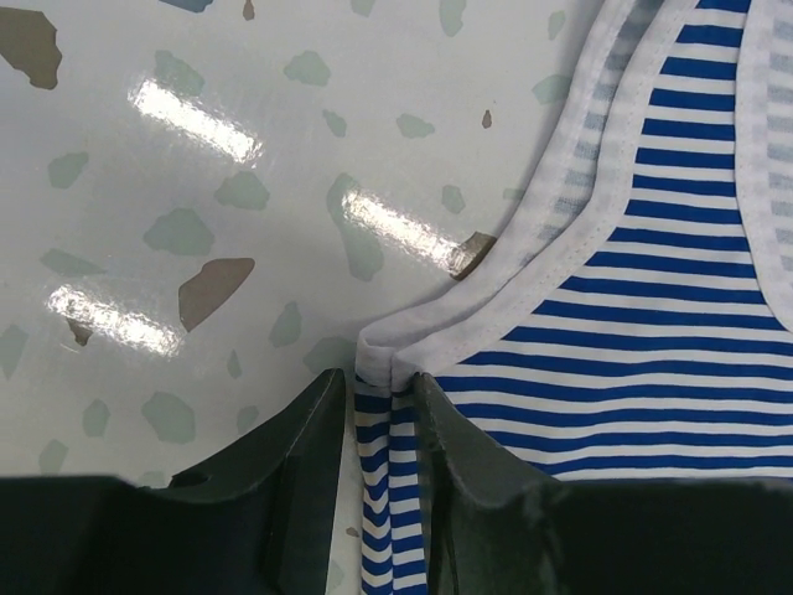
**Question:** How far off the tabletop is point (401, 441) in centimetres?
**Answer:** 0.0

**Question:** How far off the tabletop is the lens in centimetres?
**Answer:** 14.5

